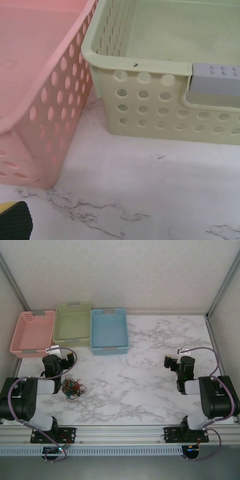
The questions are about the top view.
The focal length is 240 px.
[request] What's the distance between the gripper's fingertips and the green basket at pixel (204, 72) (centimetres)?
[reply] 8.6 cm
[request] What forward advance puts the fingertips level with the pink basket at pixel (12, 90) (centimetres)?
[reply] 15.9 cm
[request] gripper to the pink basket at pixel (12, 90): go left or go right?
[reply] Left
